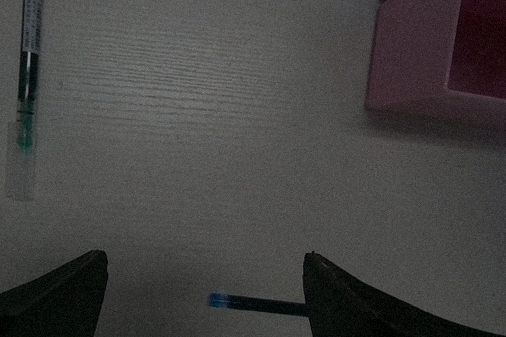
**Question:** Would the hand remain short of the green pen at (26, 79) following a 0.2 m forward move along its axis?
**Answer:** no

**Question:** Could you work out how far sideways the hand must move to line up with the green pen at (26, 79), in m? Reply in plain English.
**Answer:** Roughly 0.103 m to the left for the green pen at (26, 79).

